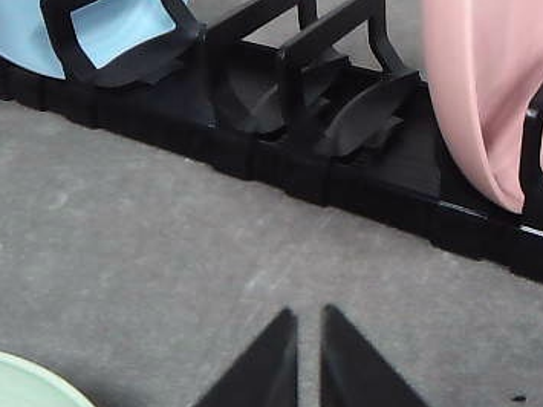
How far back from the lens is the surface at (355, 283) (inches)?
About 11.8 in.
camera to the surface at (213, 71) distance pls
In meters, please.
The surface at (213, 71) sits about 0.353 m away.
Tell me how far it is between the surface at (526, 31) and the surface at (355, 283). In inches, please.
Around 6.3 in.
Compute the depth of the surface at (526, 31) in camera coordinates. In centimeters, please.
Close to 34.3 cm.
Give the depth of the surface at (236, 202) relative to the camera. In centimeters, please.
It's roughly 35.1 cm from the lens.
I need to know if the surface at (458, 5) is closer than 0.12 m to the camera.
no
